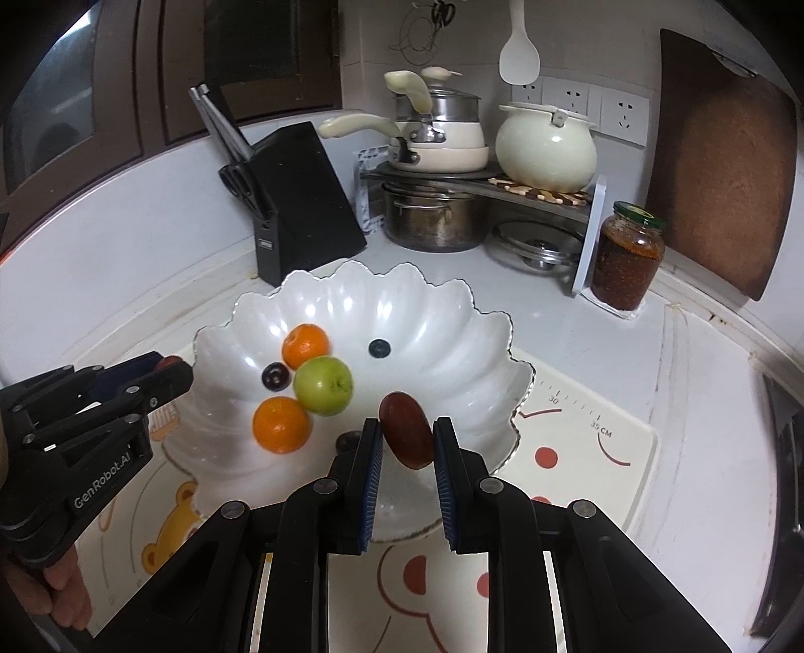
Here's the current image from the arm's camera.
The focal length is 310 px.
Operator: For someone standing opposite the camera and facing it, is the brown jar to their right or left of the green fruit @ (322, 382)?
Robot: left
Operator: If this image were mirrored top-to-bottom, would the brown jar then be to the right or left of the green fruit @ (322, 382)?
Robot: right
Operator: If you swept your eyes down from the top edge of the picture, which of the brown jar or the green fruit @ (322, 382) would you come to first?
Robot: the brown jar
